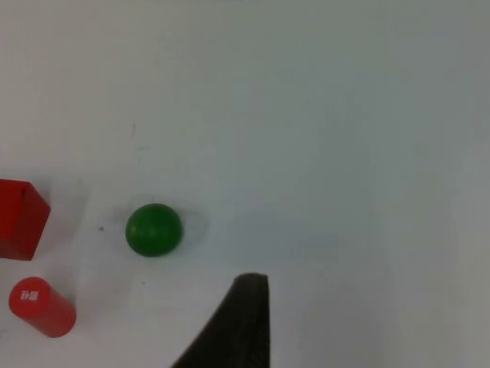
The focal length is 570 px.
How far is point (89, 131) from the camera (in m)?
0.552
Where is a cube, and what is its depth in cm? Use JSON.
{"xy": [13, 220], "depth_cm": 44.5}
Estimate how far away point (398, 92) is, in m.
0.583
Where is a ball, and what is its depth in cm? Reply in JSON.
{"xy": [153, 231], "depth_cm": 45.7}
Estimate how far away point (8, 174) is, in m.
0.526
